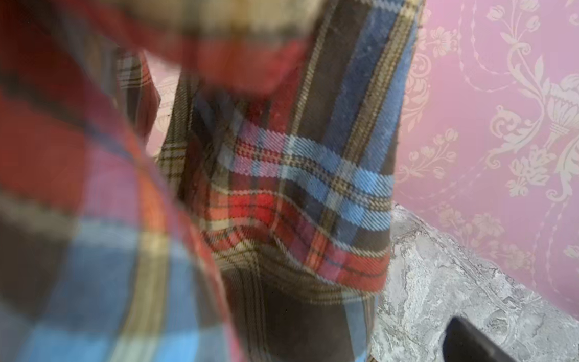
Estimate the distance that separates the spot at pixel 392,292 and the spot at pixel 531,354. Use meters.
approx. 0.197 m
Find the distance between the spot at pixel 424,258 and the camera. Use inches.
approx. 23.6 in
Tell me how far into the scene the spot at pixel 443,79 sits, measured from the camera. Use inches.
approx. 24.5 in
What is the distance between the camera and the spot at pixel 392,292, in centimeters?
approx. 52.6 cm
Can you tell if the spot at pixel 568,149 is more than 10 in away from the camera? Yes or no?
yes
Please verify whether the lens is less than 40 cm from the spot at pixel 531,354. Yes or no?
no
